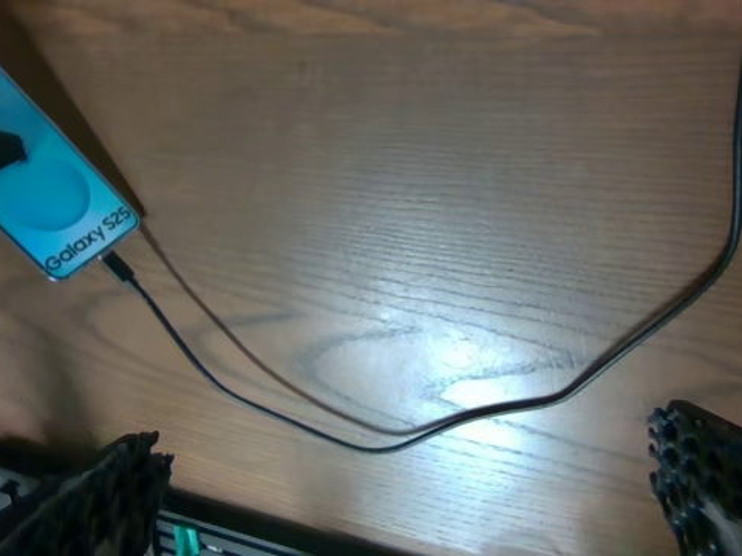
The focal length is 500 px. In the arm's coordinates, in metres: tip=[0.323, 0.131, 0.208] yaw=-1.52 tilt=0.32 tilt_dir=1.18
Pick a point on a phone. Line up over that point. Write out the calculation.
Phone: pixel (48, 200)
Going straight down, the gripper lands at: (493, 233)
Offset right in the image ≈ -0.282 m
Offset up in the image ≈ 0.012 m
Image right, in the arm's axes = (cos(yaw), sin(yaw)) = (cos(-1.52), sin(-1.52)) = (0.051, -0.999)
Image up, in the arm's axes = (-sin(yaw), cos(yaw)) = (0.999, 0.051)
Move = offset right × image right + offset up × image up = -0.282 × (0.051, -0.999) + 0.012 × (0.999, 0.051) = (-0.002, 0.282) m
Goal = tip + move = (0.323, 0.131) + (-0.002, 0.282) = (0.321, 0.413) m
Distance to move = √((-0.002)² + 0.282²) = 0.282 m
Lined up before the move (within 0.02 m)? 0.282 ≥ 0.02, so no
